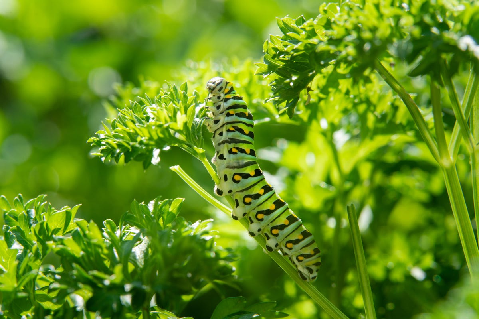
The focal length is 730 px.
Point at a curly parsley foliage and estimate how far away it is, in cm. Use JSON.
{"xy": [152, 127], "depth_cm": 13.4}
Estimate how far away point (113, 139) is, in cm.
13.7
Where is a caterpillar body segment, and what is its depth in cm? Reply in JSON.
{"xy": [253, 182], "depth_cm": 14.4}
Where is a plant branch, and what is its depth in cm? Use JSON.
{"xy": [410, 108], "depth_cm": 13.2}
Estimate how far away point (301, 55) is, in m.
0.133
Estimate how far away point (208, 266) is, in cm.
12.3
